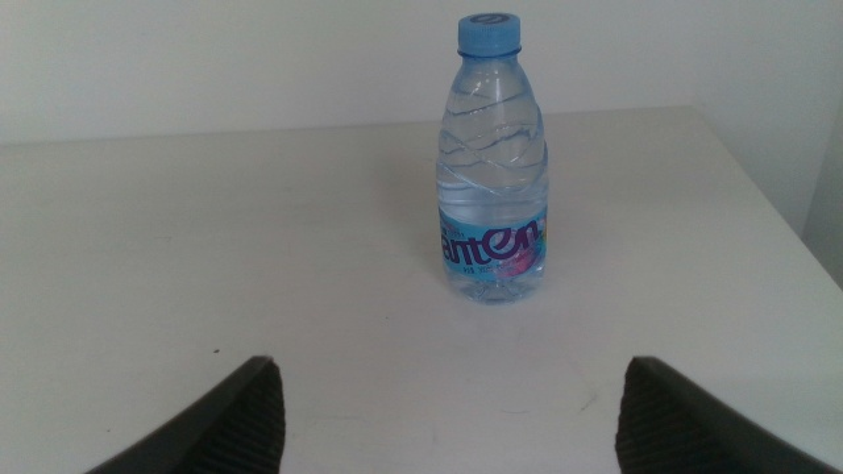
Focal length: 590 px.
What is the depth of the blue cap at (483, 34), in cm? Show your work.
Physical size ≈ 2.9 cm
Opposite edges: (459, 34), (519, 34)
Size in the image = 519 - 459 = 60 px
Distance from the camera = focal length · physical size / size in the image = 590 · 2.9 / 60 = 28.5 cm
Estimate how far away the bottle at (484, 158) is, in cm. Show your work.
Physical size ≈ 5.9 cm
Opposite edges: (439, 158), (547, 158)
Size in the image = 547 - 439 = 108 px
Distance from the camera = focal length · physical size / size in the image = 590 · 5.9 / 108 = 32.2 cm
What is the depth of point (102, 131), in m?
0.664
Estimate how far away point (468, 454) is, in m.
0.284
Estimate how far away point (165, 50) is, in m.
0.608
